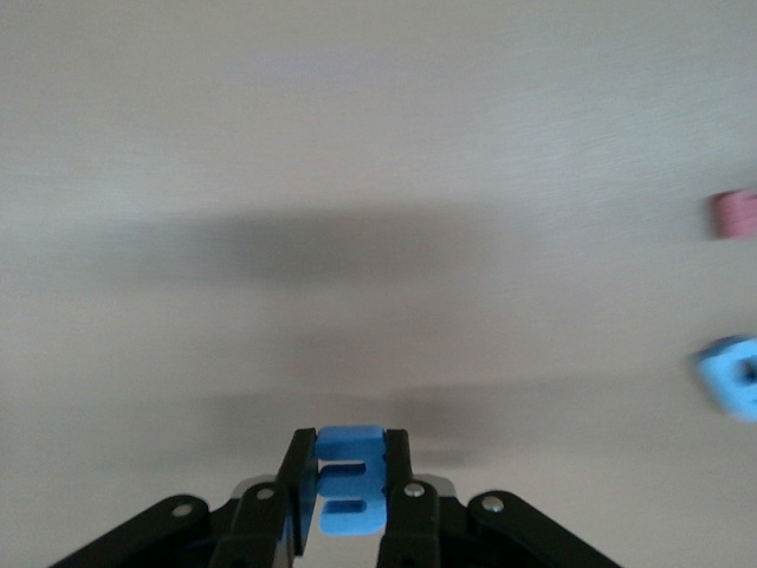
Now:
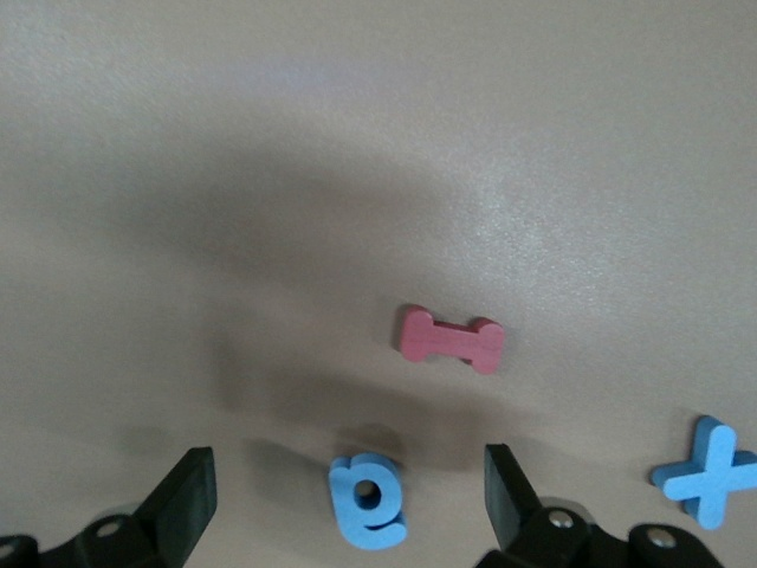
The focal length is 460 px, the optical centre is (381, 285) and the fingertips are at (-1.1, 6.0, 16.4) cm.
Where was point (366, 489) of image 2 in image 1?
[742, 369]
